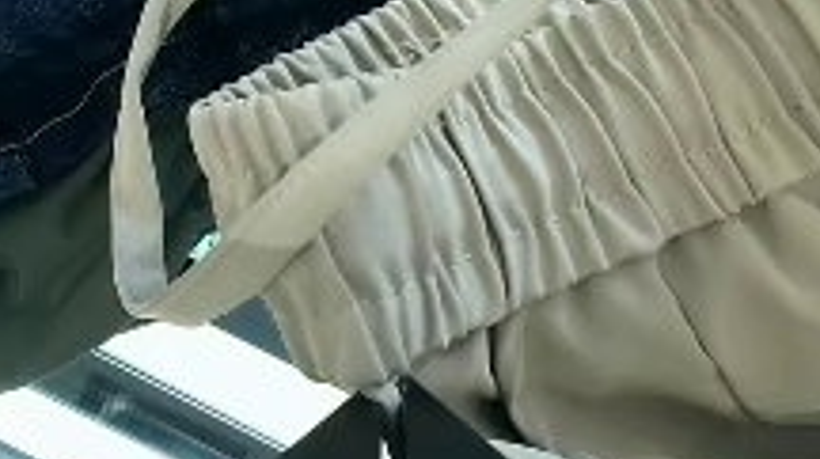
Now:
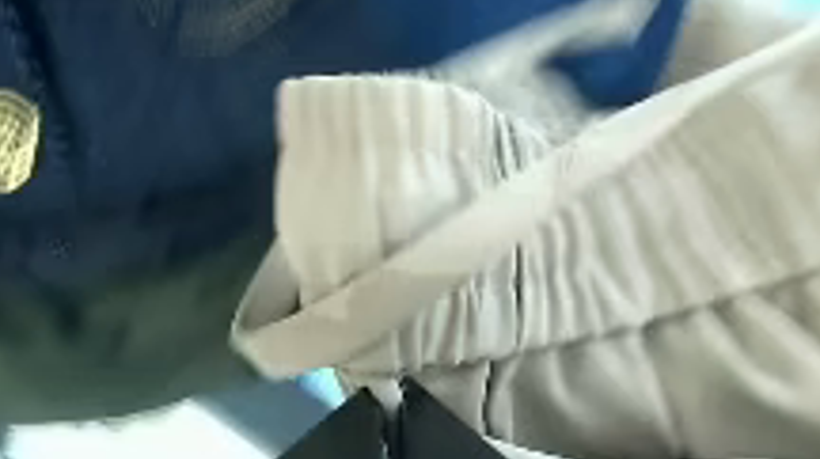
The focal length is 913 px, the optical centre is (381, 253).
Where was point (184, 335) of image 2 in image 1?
[65, 265]
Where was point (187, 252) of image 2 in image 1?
[49, 173]
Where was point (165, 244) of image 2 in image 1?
[24, 169]
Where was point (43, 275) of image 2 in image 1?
out of view
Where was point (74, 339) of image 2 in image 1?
out of view
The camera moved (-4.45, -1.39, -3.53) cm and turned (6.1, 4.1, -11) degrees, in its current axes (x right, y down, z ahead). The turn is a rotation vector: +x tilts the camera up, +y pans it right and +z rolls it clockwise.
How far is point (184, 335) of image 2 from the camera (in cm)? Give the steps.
Same point in image 1: (65, 265)
Lens distortion: small
With the camera's turn undone = (65, 265) rotated by (-6.1, -4.1, 11) degrees = (-17, 295)
Disparity in x = -17 − 184 = -201 px
Pixels from centre = -17 − 381 = -398 px
Depth = (focal length × move right − pixels from centre × move ahead) ÷ disparity = (913 × (-4.45) − (-398) × (-3.53)) ÷ (-201) = (-4062.85 − 1404.94) ÷ (-201) = -5467.79 ÷ (-201) = 27.2 cm
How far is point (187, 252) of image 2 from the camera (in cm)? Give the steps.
Same point in image 1: (49, 173)
Lens distortion: small
With the camera's turn undone = (49, 173) rotated by (-6.1, -4.1, 11) degrees = (-11, 199)
Disparity in x = -11 − 187 = -198 px
Pixels from centre = -11 − 381 = -392 px
Depth = (focal length × move right − pixels from centre × move ahead) ÷ disparity = (913 × (-4.45) − (-392) × (-3.53)) ÷ (-198) = (-4062.85 − 1383.76) ÷ (-198) = -5446.61 ÷ (-198) = 27.5 cm
